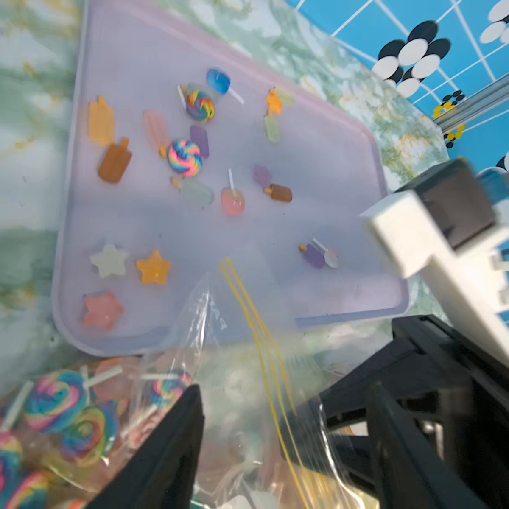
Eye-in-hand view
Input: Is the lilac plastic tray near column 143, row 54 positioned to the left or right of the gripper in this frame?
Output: Left
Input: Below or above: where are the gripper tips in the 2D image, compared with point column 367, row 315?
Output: Below
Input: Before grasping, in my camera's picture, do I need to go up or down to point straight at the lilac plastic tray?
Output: Up
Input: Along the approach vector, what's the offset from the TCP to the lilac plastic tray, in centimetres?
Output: 22.6cm
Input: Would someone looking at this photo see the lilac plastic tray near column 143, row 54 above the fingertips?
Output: Yes
